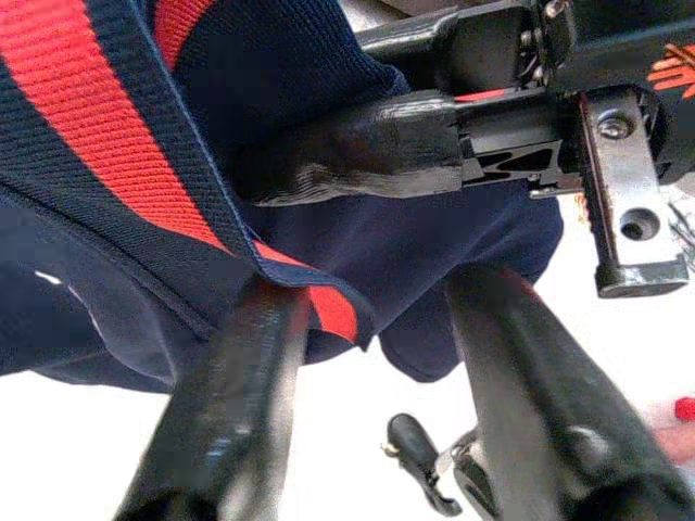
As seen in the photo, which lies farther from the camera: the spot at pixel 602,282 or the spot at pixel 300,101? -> the spot at pixel 300,101
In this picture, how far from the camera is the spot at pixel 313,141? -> 109mm
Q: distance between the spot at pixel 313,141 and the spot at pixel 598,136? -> 63mm
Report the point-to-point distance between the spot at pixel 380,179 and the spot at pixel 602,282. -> 53mm
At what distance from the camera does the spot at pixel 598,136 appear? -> 86mm
